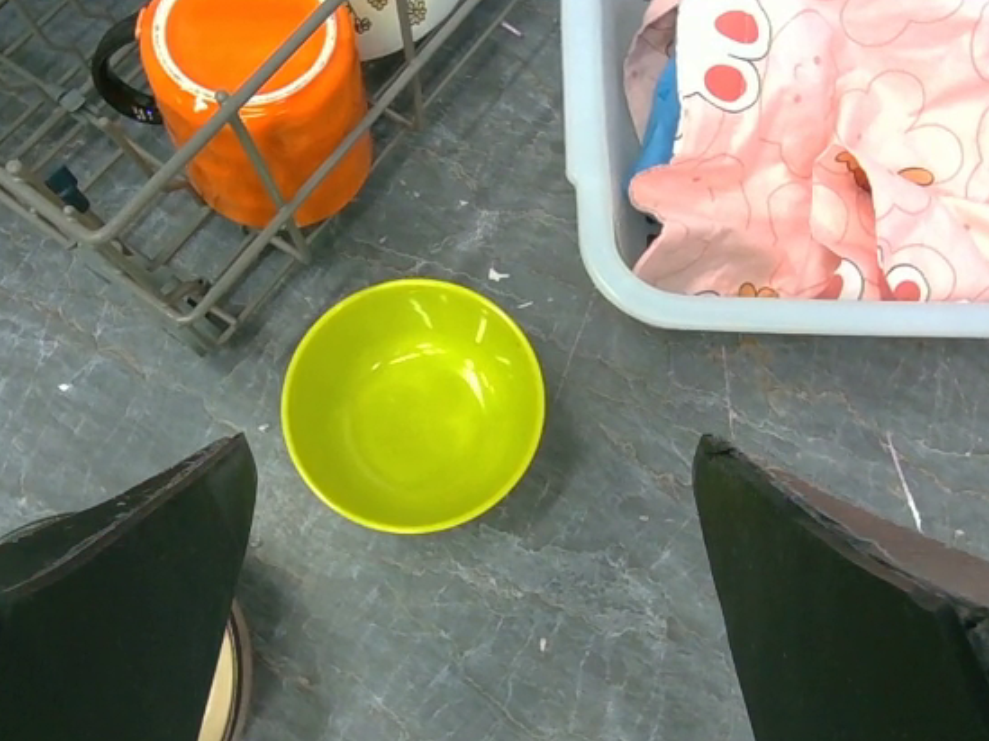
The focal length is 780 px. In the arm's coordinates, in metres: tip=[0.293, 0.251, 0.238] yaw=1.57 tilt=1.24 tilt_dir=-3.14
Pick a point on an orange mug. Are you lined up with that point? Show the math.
Orange mug: at (222, 15)
Where the gripper would land if lowered straight down: (479, 569)
Error right in the image ≈ -0.099 m
Error up in the image ≈ 0.194 m
Image right, in the arm's axes = (cos(yaw), sin(yaw)) = (cos(1.57), sin(1.57)) = (0.001, 1.000)
Image up, in the arm's axes = (-sin(yaw), cos(yaw)) = (-1.000, 0.001)
Move = error right * image right + error up * image up = -0.099 * (0.001, 1.000) + 0.194 * (-1.000, 0.001) = (-0.194, -0.099) m
Target = tip + move = (0.293, 0.251) + (-0.194, -0.099) = (0.099, 0.152) m
Length of the move = sqrt((-0.194)^2 + (-0.099)^2) = 0.218 m
Lined up (within 0.02 m)? 0.218 >= 0.02, so no
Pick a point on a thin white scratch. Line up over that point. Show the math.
Thin white scratch: at (890, 435)
Where the gripper would land if lowered straight down: (479, 569)
Error right in the image ≈ 0.202 m
Error up in the image ≈ 0.064 m
Image right, in the arm's axes = (cos(yaw), sin(yaw)) = (cos(1.57), sin(1.57)) = (0.001, 1.000)
Image up, in the arm's axes = (-sin(yaw), cos(yaw)) = (-1.000, 0.001)
Move = error right * image right + error up * image up = 0.202 * (0.001, 1.000) + 0.064 * (-1.000, 0.001) = (-0.064, 0.202) m
Target = tip + move = (0.293, 0.251) + (-0.064, 0.202) = (0.229, 0.453) m
Length of the move = sqrt((-0.064)^2 + 0.202^2) = 0.212 m
Lined up already (within 0.02 m)? 0.212 >= 0.02, so no
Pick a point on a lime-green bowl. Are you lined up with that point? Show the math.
Lime-green bowl: at (413, 384)
Where the gripper would land if lowered straight down: (479, 569)
Error right in the image ≈ -0.032 m
Error up in the image ≈ 0.086 m
Image right, in the arm's axes = (cos(yaw), sin(yaw)) = (cos(1.57), sin(1.57)) = (0.001, 1.000)
Image up, in the arm's axes = (-sin(yaw), cos(yaw)) = (-1.000, 0.001)
Move = error right * image right + error up * image up = -0.032 * (0.001, 1.000) + 0.086 * (-1.000, 0.001) = (-0.086, -0.032) m
Target = tip + move = (0.293, 0.251) + (-0.086, -0.032) = (0.207, 0.219) m
Length of the move = sqrt((-0.086)^2 + (-0.032)^2) = 0.092 m
Lined up (within 0.02 m)? 0.092 >= 0.02, so no
